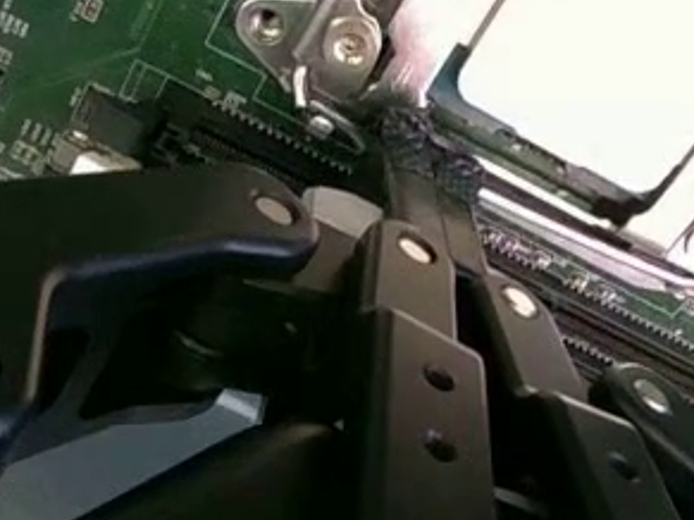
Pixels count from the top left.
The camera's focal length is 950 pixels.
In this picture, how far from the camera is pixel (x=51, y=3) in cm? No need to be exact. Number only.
15

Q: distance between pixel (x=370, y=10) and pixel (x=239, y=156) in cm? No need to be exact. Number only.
3

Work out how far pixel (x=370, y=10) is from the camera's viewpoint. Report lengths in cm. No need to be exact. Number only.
14

